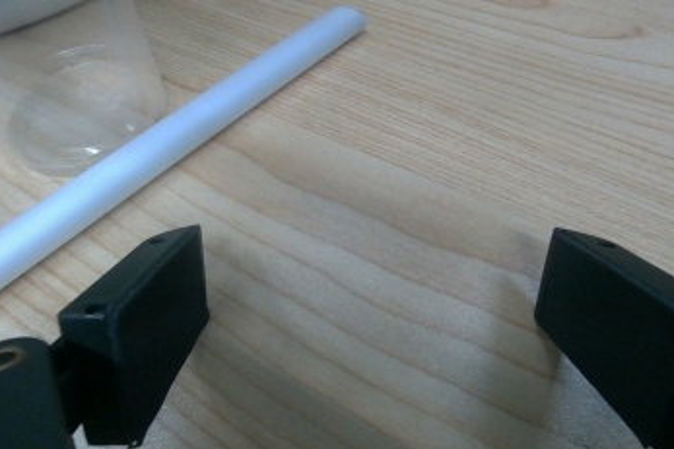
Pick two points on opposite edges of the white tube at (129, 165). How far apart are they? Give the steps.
Actual span ~ 1.2 cm
Edge pixels: (119, 150), (145, 186)
Apparent span = sqrt((145 - 119)**2 + (186 - 150)**2) = 44 px
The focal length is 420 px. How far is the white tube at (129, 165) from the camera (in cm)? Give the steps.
Depth = focal length * actual span / apparent span = 420 * 1.2 / 44 = 11.5 cm
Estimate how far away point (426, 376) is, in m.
0.095
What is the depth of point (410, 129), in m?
0.129
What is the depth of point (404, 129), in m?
0.129
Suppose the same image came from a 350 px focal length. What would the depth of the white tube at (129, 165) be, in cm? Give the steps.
Depth = focal length * actual span / apparent span = 350 * 1.2 / 44 = 9.5 cm
